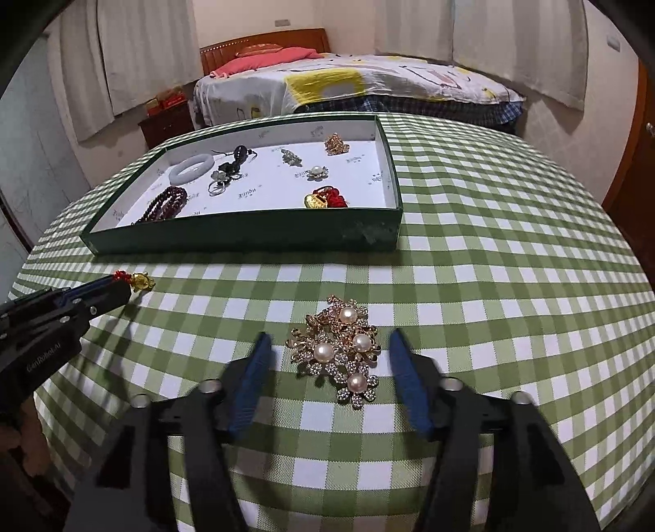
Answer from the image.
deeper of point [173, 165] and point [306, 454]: point [173, 165]
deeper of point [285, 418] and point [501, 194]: point [501, 194]
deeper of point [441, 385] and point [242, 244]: point [242, 244]
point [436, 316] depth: 5 in
